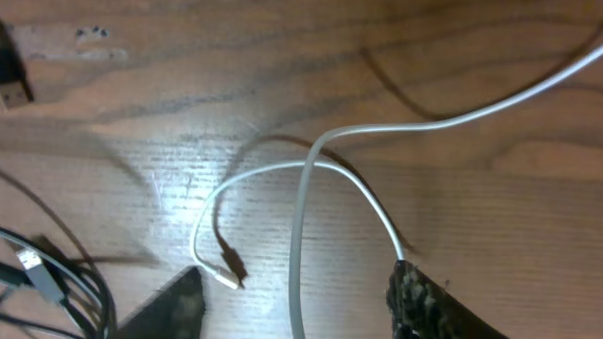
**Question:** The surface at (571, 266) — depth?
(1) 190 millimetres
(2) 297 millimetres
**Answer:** 1

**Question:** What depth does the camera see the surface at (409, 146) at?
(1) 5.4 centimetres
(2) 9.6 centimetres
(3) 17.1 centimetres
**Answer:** 3

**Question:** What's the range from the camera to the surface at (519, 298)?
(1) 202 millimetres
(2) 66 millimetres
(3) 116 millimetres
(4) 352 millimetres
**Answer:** 1

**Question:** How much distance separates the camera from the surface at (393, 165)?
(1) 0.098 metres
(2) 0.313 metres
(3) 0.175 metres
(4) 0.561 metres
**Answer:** 3

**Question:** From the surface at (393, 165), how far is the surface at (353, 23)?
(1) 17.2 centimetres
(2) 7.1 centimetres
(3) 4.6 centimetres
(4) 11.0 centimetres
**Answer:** 2

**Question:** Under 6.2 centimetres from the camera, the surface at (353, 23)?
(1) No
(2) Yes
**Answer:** 1

